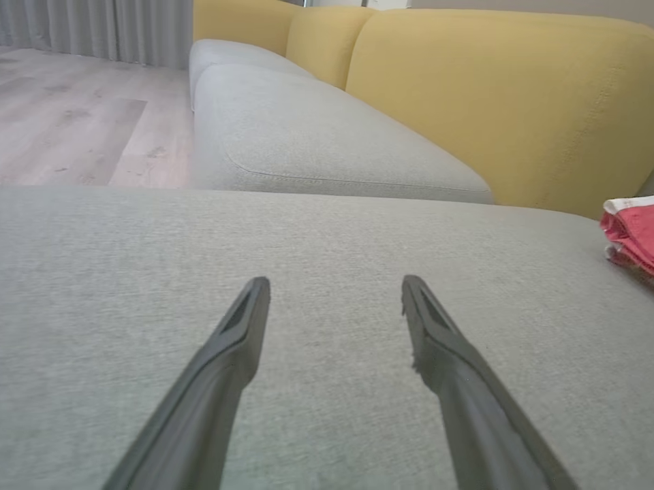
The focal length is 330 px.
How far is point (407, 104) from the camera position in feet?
3.430

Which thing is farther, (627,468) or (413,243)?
(413,243)

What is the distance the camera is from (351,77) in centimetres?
144.3

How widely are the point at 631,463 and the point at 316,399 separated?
0.156 m

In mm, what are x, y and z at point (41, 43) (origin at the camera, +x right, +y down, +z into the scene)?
(-2326, -1643, 2682)

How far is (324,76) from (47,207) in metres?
1.649

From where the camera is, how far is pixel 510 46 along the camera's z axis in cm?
71.2

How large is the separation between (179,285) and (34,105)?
196.8cm

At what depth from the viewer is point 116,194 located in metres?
0.277

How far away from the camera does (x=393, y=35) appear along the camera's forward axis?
3.774 feet

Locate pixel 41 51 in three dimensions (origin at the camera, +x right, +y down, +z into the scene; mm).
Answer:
(-2315, -1575, 2673)

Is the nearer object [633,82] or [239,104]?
[633,82]

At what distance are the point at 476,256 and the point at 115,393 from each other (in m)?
0.266

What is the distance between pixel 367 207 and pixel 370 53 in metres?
1.193

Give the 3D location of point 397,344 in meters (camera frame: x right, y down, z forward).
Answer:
(0.038, 0.054, 0.176)

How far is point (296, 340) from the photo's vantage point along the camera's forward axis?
0.165 m

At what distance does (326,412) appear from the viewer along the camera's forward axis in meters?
0.137

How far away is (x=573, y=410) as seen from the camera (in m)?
0.163

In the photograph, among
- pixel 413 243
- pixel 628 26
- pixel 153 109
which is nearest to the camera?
pixel 413 243

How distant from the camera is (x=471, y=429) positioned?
6.0 cm

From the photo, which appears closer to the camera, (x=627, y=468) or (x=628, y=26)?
(x=627, y=468)

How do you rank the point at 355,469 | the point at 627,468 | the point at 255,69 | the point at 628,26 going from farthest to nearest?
the point at 255,69 → the point at 628,26 → the point at 627,468 → the point at 355,469

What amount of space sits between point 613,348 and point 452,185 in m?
0.444
